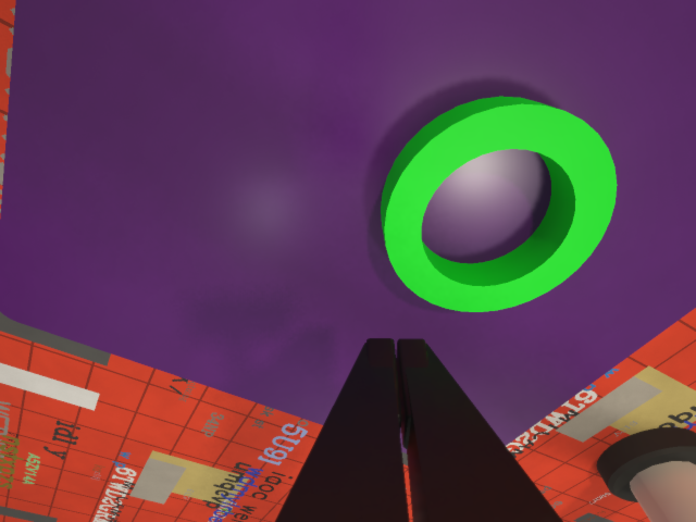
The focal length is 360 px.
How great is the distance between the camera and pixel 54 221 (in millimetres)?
206

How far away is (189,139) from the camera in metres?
0.18

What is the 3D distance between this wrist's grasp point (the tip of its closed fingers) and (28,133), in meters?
0.21

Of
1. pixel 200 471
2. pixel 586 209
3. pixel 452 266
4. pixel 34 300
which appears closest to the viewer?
pixel 586 209

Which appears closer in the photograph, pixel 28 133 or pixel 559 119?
pixel 559 119

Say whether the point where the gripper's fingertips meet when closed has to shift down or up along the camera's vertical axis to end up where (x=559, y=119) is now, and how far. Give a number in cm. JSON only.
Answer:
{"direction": "up", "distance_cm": 9.1}

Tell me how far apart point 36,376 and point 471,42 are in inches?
14.37

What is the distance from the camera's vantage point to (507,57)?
16.4cm

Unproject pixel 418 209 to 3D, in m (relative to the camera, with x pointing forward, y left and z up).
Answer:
(0.177, -0.035, 0.025)

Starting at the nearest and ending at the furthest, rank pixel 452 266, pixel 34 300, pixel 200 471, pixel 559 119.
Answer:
pixel 559 119 < pixel 452 266 < pixel 34 300 < pixel 200 471

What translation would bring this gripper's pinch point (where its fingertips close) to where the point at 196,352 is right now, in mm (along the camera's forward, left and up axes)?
(146, 125, -37)

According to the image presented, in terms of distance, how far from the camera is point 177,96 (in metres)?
0.17

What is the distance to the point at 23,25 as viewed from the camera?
15.6cm

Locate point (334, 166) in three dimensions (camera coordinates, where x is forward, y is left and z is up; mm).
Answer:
(190, 7, 50)

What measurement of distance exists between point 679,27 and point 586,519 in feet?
1.55

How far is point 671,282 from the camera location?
0.755ft

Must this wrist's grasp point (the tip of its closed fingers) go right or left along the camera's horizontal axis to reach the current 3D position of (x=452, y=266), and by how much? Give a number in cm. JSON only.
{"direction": "right", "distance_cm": 4.8}

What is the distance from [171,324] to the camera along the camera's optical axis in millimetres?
247

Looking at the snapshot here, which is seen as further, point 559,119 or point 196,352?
point 196,352

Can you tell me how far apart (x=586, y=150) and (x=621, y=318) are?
0.14 meters

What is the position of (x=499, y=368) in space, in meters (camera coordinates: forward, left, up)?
(0.271, -0.114, -0.081)

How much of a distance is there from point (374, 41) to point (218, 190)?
108 mm

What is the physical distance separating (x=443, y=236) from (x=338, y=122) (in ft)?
0.29

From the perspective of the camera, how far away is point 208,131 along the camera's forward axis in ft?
0.59

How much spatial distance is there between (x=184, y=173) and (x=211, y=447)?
10.04 inches

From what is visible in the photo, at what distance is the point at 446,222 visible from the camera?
207 mm
